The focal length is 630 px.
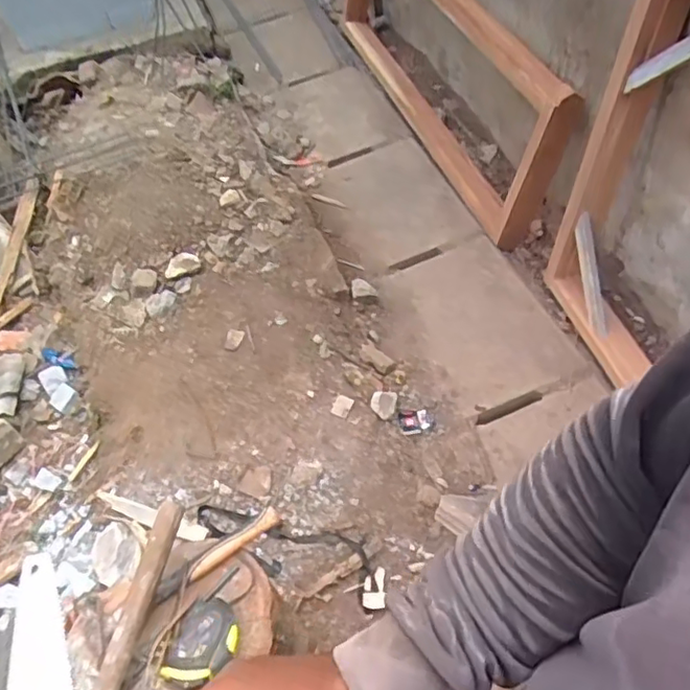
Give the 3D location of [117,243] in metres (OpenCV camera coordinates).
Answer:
(-0.724, -0.325, 1.991)

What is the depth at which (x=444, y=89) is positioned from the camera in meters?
2.678

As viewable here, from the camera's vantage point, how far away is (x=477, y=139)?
2.413 meters

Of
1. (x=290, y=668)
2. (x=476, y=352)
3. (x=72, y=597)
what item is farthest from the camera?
(x=476, y=352)

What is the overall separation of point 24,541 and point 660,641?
1.752 m

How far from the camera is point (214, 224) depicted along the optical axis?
198.7 cm

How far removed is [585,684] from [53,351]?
80.05 inches

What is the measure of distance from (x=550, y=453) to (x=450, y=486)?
46.41 inches

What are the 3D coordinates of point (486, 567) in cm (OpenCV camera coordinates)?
(9.0, 14.1, 39.7)

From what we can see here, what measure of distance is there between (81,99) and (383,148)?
127.3 cm

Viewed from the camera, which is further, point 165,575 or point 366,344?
point 366,344

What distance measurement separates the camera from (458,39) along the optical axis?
2.317 m

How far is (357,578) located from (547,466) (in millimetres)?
1072

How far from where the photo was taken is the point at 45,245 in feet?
7.062

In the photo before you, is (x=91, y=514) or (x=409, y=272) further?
(x=409, y=272)

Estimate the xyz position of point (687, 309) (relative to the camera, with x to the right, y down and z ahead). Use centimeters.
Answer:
(95.0, -9.7, 173.5)

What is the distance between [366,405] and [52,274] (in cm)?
113.8

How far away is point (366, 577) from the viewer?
1383mm

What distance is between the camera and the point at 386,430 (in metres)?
1.677

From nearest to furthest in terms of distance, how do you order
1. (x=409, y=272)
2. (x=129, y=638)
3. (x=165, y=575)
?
1. (x=129, y=638)
2. (x=165, y=575)
3. (x=409, y=272)

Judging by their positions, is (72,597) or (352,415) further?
(352,415)

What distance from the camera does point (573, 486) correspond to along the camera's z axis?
39.4 centimetres

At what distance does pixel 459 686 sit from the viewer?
0.377m
